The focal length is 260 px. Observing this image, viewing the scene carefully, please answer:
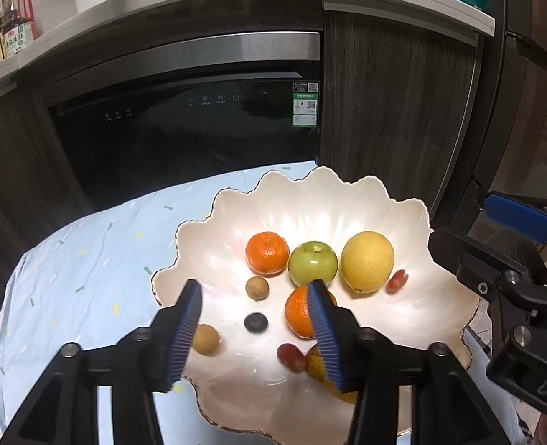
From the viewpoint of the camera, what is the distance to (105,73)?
34.0 cm

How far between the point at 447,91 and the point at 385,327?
1.445 feet

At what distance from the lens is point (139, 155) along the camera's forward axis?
481mm

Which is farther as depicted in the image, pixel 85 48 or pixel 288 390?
pixel 85 48

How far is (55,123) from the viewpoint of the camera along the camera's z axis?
398 millimetres

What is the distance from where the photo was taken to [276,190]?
0.971 ft

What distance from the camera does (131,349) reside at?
0.06 metres

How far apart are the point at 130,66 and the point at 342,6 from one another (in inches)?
14.61

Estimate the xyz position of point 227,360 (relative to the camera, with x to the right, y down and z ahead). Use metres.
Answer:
(-0.038, 0.118, 0.194)

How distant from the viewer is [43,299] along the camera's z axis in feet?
0.74

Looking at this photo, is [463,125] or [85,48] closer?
[85,48]

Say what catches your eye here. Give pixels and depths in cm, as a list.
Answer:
- white scalloped bowl [299,195]: 30.0 cm
- dark berry [256,321]: 21.9 cm
- light blue cloth [90,270]: 27.0 cm
- red fruit [397,281]: 22.8 cm
- brown fruit [206,339]: 18.8 cm
- green apple [312,263]: 22.8 cm

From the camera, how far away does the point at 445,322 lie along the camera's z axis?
0.18 metres

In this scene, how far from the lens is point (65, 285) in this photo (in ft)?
0.82

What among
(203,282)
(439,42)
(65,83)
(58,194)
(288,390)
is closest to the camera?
(288,390)

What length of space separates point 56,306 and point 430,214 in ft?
2.56

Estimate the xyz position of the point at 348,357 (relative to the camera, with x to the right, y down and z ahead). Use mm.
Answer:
(24, 42, 71)

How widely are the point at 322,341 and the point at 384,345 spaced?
27mm
